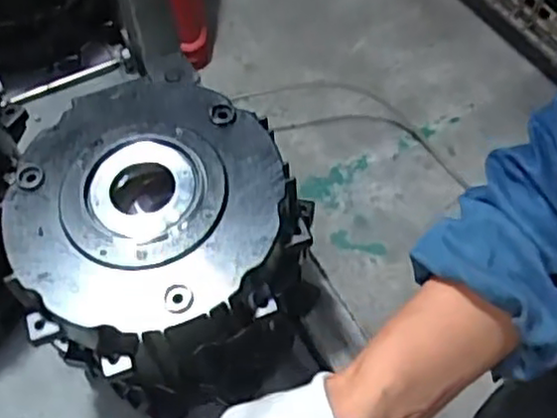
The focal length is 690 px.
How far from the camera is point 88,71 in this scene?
64.6 centimetres

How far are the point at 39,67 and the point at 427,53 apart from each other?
1.29 metres

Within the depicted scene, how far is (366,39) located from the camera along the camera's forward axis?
1696 mm

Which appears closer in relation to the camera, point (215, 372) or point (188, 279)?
point (188, 279)

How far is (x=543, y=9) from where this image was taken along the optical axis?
1.58m

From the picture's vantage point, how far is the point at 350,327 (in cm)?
53.4

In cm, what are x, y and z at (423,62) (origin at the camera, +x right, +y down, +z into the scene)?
(37.1, -37.8, 173.2)

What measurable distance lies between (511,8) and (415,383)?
1458mm

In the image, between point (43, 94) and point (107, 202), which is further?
point (43, 94)

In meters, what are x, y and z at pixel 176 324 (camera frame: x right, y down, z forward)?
(-0.056, 0.061, 0.379)

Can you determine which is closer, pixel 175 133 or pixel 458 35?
pixel 175 133

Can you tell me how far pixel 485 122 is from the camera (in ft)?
5.27

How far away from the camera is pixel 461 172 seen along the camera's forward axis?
5.064ft

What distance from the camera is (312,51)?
1.75 m

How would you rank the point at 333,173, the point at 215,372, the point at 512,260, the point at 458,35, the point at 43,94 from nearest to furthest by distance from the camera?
the point at 512,260 < the point at 215,372 < the point at 43,94 < the point at 333,173 < the point at 458,35

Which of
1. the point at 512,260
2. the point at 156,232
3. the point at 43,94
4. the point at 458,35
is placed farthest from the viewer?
the point at 458,35

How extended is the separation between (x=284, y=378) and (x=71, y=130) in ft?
0.75

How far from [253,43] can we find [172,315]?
1405mm

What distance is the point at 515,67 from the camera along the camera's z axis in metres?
1.76

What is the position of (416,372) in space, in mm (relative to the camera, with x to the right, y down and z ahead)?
(70, 82, 361)

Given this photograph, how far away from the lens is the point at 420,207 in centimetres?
149.1

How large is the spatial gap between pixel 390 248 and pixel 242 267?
1.03 metres

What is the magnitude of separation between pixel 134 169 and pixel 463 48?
5.008 ft
